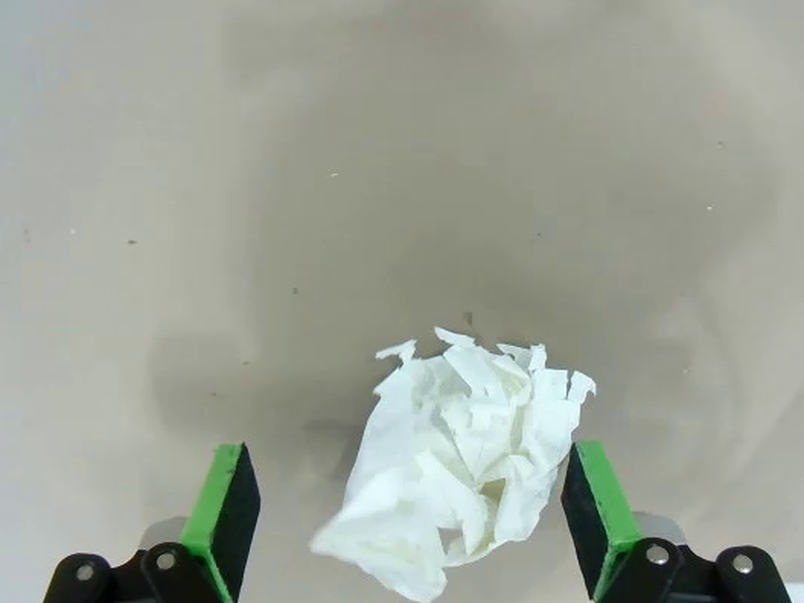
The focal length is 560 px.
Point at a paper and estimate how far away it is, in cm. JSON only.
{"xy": [471, 425], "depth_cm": 12.5}
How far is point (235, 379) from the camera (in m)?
0.14
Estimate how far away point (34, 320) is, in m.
0.13
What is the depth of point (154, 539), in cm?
9.7
